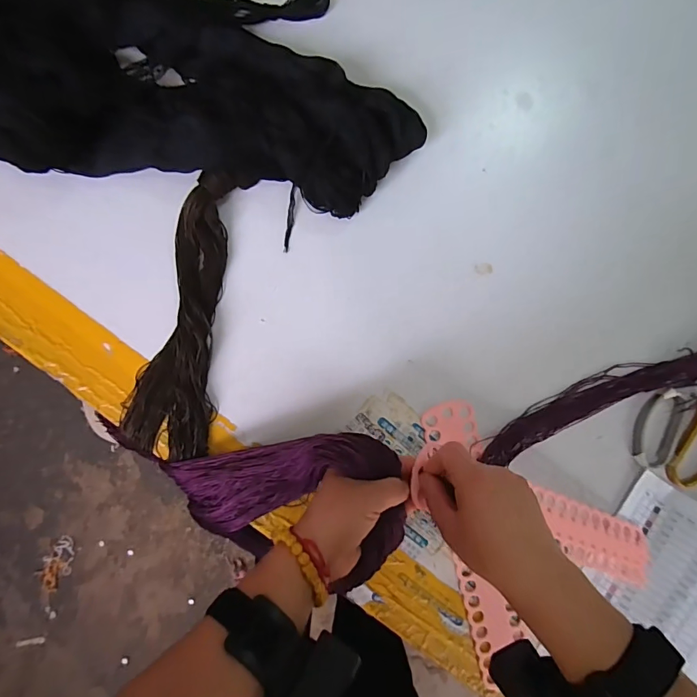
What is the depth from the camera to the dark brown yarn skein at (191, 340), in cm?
39.5
